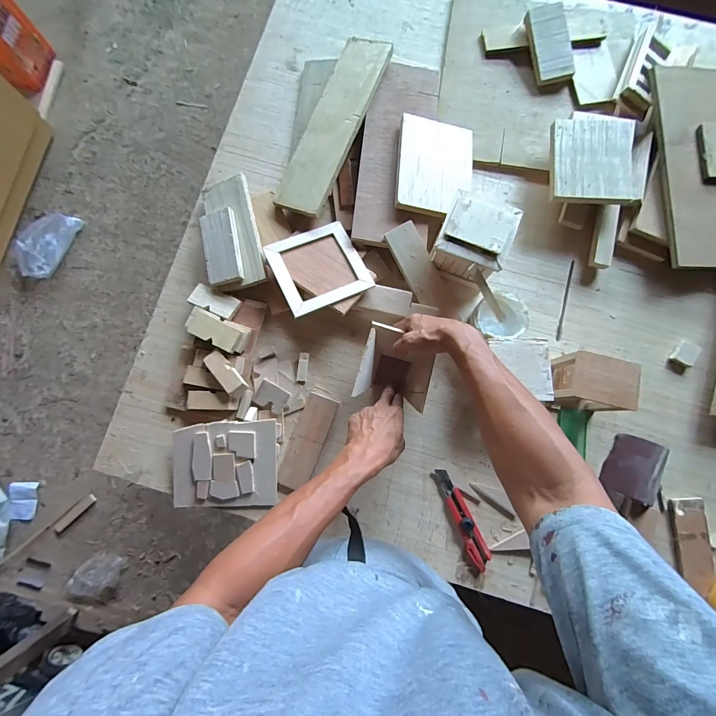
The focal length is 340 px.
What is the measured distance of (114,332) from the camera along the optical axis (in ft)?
4.821

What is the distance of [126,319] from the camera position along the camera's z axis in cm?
149.4

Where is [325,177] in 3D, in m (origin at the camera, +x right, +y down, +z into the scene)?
(-0.060, -0.335, 0.629)

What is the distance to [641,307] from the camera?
0.645 m

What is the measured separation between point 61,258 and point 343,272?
1.600 m

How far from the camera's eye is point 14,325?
1.471m

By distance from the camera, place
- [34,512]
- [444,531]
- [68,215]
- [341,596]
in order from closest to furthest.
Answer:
[341,596] < [444,531] < [34,512] < [68,215]

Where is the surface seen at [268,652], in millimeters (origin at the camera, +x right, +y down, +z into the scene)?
(-61, 199, 230)

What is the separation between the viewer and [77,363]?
1438 millimetres

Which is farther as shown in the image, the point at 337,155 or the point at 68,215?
the point at 68,215

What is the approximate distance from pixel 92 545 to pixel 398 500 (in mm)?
1430

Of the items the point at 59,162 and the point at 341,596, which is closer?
the point at 341,596

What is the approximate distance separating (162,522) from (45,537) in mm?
453

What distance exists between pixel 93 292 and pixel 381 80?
58.66 inches

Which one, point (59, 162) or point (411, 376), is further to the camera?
point (59, 162)

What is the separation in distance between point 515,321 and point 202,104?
1.907m

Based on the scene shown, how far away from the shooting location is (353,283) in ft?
1.935

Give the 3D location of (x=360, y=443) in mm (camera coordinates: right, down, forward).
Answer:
(3, 115, 457)

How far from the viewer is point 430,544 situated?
573 millimetres

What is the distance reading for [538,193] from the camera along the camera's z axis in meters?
0.664

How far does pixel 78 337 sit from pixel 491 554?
174.9cm

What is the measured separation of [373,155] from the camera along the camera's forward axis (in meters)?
0.644

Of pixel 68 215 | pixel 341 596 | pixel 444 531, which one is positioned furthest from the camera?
pixel 68 215
